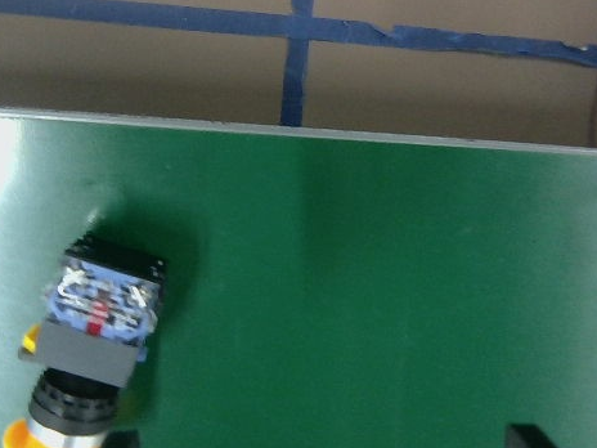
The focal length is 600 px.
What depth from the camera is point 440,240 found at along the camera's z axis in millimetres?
222

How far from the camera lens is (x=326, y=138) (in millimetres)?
210

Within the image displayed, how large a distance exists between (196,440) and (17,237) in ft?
0.339

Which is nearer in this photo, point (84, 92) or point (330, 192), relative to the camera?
point (330, 192)

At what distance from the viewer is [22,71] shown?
0.864 feet

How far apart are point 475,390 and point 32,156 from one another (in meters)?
0.187

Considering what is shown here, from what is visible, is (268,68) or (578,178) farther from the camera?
(268,68)

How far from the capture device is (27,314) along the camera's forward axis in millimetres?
218

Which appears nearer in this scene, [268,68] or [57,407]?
[57,407]

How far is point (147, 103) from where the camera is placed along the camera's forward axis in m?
0.271

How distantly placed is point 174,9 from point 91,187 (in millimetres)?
99

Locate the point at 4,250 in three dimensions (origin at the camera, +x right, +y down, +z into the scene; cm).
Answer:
(-10.6, 1.0, 21.1)

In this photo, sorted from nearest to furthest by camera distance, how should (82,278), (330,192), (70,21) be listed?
(82,278), (330,192), (70,21)

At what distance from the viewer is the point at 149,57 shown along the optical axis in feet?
0.873

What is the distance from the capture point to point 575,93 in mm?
284

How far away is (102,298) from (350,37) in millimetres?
158

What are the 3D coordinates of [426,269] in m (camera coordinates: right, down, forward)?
(0.047, 0.017, 0.225)

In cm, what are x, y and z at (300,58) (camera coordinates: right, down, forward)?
(0.1, -7.5, 27.1)

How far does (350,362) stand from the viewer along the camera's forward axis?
0.231 m

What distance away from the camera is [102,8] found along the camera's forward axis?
0.260 m

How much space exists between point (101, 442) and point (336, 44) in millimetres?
191

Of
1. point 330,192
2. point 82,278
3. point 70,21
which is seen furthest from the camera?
point 70,21

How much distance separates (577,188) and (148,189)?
0.155 metres
